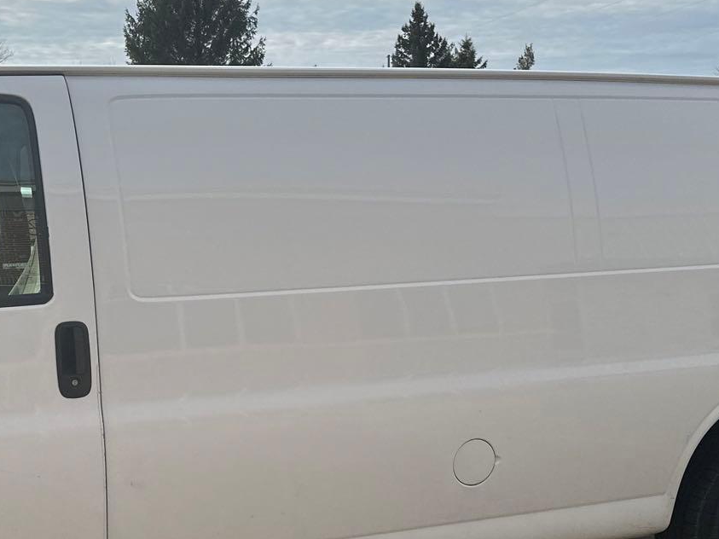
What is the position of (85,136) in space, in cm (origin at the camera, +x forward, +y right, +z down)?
(361, -84, -40)

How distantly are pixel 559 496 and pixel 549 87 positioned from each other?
151cm

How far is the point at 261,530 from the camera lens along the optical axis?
3820 mm

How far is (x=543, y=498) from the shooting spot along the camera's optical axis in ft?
14.2

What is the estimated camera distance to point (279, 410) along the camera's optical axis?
12.4 ft

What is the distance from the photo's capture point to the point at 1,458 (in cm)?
339

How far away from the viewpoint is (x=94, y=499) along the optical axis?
3.53 m

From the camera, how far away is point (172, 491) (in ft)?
11.9

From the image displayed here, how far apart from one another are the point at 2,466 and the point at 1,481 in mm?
46

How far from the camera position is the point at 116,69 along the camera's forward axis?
12.4ft

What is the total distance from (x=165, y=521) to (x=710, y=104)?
106 inches

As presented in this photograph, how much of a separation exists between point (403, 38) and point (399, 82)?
54.4 meters

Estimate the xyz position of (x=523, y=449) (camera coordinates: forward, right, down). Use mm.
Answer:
(4235, 581, 648)

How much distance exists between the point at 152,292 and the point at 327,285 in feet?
1.94

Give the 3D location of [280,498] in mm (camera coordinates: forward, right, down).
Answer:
(3825, -262, 753)

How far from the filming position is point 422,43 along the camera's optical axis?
188 feet

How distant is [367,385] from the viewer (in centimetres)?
393
